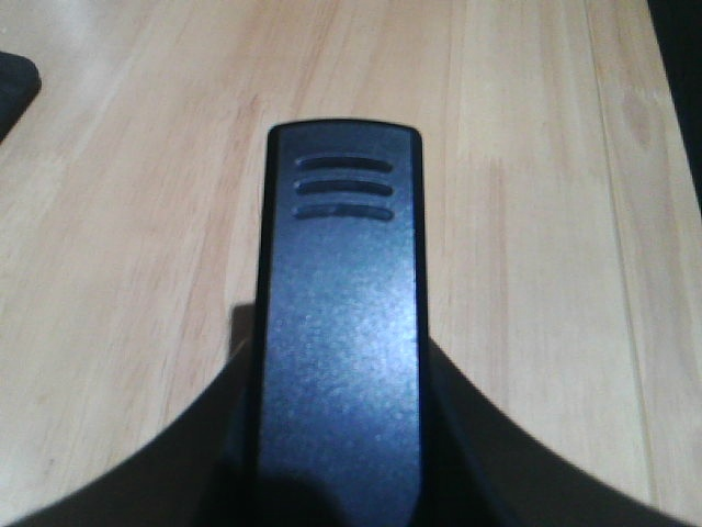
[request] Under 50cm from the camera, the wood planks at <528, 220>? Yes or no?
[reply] yes
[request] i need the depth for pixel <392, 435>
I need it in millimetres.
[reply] 74mm
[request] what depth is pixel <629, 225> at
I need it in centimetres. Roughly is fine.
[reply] 23cm
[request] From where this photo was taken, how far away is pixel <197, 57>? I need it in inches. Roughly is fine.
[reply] 10in
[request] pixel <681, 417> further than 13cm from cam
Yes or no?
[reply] yes
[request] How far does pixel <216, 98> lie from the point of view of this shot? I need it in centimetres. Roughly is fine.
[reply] 24cm
